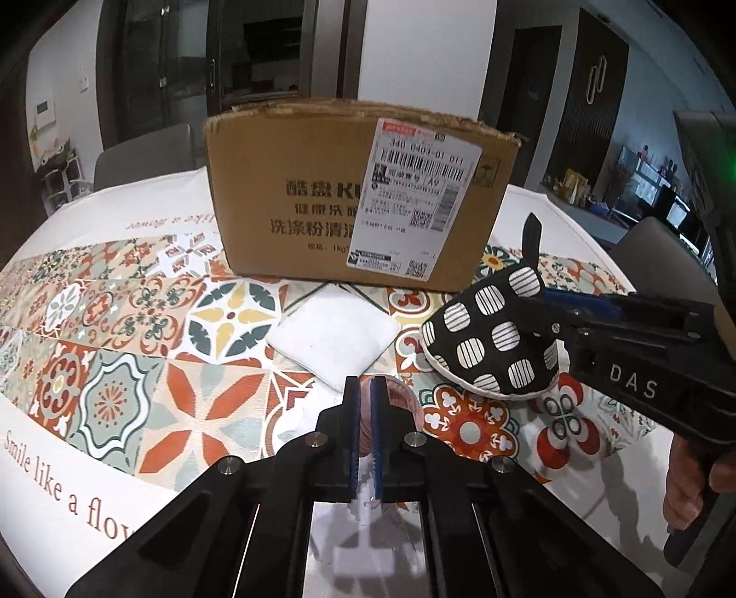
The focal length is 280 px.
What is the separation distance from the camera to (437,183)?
179mm

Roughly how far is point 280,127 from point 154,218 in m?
0.334

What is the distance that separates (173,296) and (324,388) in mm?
177

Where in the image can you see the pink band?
(400,400)

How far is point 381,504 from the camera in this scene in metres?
0.132

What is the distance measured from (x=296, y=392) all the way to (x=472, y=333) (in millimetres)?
120

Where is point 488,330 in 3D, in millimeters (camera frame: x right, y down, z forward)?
(74, 10, 158)

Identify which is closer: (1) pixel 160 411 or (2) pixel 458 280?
(1) pixel 160 411

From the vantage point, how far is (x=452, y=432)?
0.168 meters

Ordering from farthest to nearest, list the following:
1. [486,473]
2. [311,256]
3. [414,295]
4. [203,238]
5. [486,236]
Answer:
[203,238]
[414,295]
[311,256]
[486,236]
[486,473]

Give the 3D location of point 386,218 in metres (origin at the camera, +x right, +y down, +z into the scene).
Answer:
(0.016, -0.071, 0.203)

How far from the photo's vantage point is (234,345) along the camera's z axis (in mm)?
200

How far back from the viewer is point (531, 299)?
0.134 m

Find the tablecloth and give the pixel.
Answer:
[69, 481]

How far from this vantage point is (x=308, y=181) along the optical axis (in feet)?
0.599

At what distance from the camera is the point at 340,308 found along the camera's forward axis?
8.87 inches

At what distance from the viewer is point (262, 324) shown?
0.712 ft

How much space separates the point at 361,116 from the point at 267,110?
2.45 inches

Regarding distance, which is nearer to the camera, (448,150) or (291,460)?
(291,460)
